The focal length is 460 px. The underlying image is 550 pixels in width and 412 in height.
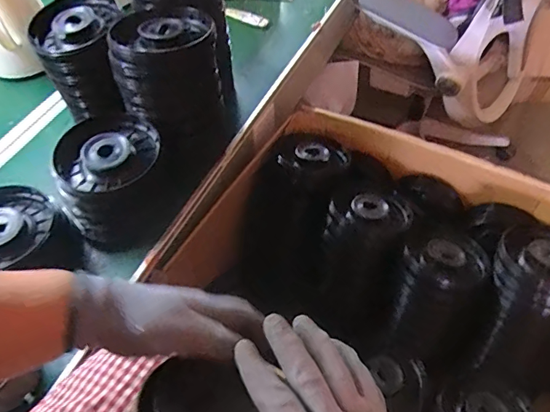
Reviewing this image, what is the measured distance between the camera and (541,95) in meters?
1.618

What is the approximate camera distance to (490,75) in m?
1.159

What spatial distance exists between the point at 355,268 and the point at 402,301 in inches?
3.59

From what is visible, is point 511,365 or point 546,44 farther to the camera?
point 546,44

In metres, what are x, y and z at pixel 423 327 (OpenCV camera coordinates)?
(0.239, 0.195, 0.733)

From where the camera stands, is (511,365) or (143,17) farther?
(511,365)

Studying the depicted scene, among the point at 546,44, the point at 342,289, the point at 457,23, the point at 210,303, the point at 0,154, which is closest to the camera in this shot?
the point at 210,303

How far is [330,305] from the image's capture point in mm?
749

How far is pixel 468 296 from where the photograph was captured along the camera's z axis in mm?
715

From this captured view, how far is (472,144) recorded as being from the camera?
1.495 m

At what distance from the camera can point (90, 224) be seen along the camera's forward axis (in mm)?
591

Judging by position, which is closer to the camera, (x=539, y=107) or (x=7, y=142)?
(x=7, y=142)

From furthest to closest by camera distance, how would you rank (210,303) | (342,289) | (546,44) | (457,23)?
(546,44), (457,23), (342,289), (210,303)

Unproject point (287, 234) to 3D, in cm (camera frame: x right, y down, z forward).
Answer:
(2.1, 4.8, 77.0)

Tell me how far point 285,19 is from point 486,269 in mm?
606

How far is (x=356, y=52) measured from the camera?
45.58 inches

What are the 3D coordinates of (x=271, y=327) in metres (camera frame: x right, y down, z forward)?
(-0.003, 0.088, 0.331)

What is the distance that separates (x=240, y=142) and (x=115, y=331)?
46.1 centimetres

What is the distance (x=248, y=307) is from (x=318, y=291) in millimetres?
385

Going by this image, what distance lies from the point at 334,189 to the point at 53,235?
43.8 cm

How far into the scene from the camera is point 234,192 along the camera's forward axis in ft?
2.483

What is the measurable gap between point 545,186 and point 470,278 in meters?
0.197

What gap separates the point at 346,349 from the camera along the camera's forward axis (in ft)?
1.161
